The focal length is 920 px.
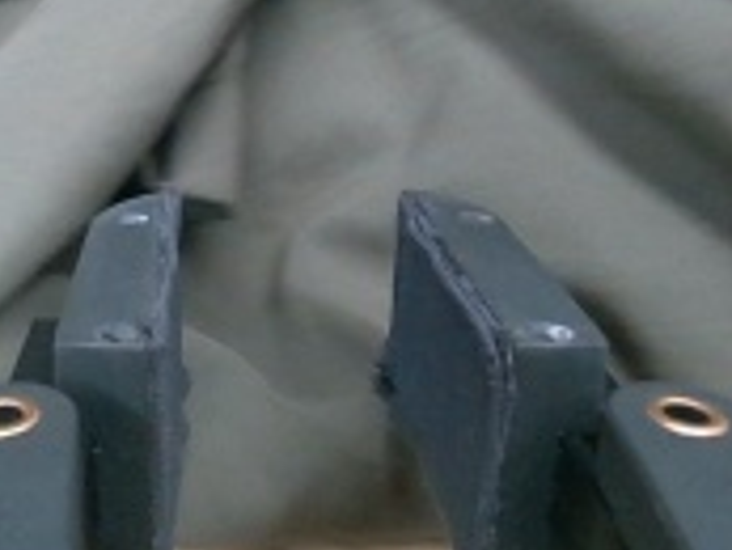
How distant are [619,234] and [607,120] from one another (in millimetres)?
17

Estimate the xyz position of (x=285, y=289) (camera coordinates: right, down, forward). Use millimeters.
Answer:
(-10, 2, 117)

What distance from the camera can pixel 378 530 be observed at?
0.109m

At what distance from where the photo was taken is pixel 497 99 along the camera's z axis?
0.126 metres

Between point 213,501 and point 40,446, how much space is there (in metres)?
0.037

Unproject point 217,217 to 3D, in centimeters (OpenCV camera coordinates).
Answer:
(-2.1, -0.8, 12.8)

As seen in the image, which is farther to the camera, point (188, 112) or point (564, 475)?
point (188, 112)

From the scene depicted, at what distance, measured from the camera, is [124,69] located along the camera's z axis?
119 mm

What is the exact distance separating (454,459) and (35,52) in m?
0.082

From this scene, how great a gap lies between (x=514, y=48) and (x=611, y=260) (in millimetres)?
34

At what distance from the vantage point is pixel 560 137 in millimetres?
122

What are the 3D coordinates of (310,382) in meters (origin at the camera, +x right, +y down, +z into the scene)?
(-0.007, 0.012, 0.109)

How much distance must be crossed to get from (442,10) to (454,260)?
61 millimetres

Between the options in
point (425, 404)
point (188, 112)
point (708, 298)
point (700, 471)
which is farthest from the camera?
point (188, 112)

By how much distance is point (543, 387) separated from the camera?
7.4 cm

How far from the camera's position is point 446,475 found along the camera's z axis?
3.30 inches

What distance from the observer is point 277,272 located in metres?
0.121

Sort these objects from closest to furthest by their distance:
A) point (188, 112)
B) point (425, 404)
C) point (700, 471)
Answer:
point (700, 471)
point (425, 404)
point (188, 112)

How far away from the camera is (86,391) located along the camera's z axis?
7.0cm

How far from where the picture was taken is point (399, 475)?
9.8 centimetres

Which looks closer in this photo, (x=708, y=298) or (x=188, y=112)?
(x=708, y=298)

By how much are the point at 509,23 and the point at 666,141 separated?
0.026 metres

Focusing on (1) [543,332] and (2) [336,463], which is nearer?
(1) [543,332]
